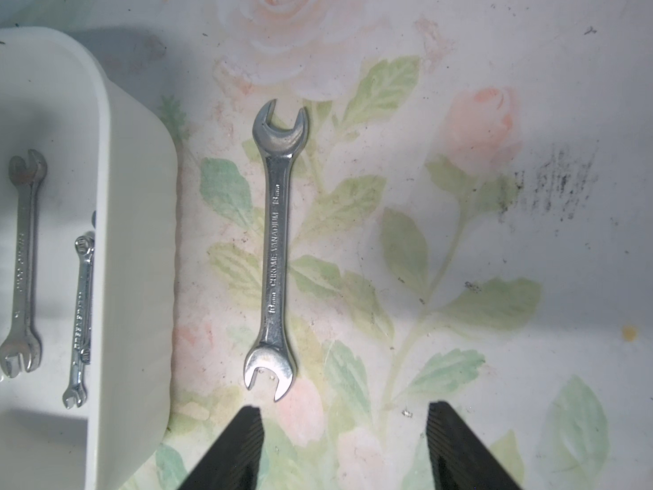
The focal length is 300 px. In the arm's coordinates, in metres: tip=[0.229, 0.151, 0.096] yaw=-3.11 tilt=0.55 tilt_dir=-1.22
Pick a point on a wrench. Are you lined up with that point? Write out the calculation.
Wrench: pixel (19, 349)
Where the gripper would land: (363, 340)
Gap right in the image ~ -0.243 m
Gap up in the image ~ -0.015 m
Image right, in the arm's axes = (cos(yaw), sin(yaw)) = (cos(-3.11), sin(-3.11)) = (-1.000, -0.032)
Image up, in the arm's axes = (-sin(yaw), cos(yaw)) = (0.032, -1.000)
Move = gap right * image right + gap up * image up = -0.243 * (-1.000, -0.032) + (-0.015) * (0.032, -1.000) = (0.243, 0.023) m
Goal = tip + move = (0.229, 0.151) + (0.243, 0.023) = (0.472, 0.174) m
Length of the move = sqrt(0.243**2 + 0.023**2) = 0.244 m
Lined up (within 0.02 m)? 0.244 >= 0.02, so no
